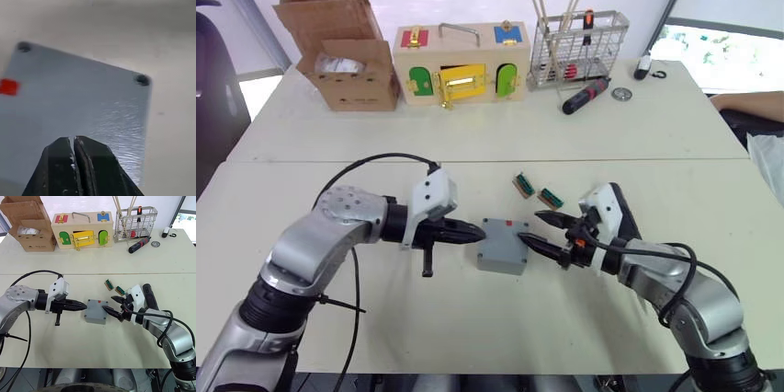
Q1. What's the camera depth reading for the spot at pixel 51,83? [cm] Tell me briefly.
A1. Looks like 14.9cm.

Q2. What's the camera depth reading for the flat lid at 68,108? [cm] Tell me briefly.
A2. Looks like 14.2cm.

Q3. What's the camera depth reading for the spot at pixel 79,99? [cm] Tell me briefly.
A3. Looks like 14.6cm.

